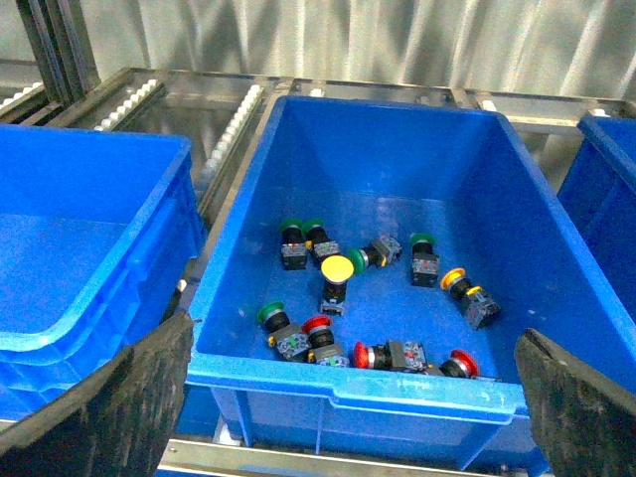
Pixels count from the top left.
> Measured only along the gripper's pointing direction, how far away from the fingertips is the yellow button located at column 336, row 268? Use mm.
355
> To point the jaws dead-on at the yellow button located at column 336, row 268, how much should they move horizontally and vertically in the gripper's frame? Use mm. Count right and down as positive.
[17, 219]
